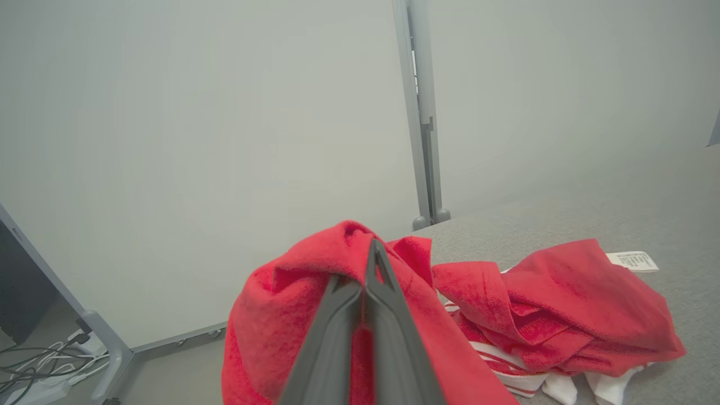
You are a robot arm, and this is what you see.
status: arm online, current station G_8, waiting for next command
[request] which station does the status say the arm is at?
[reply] it says the arm is at station G_8.
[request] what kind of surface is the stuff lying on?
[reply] a plain grey surface, maybe carpet
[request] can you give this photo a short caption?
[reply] a gripper holds up a piece of red fabric while more lies behind it.
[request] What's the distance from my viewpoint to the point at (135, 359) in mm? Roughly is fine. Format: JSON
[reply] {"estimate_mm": 873}
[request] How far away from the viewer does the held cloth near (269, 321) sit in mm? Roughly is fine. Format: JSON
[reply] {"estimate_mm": 104}
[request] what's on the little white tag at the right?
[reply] small dark printed markings
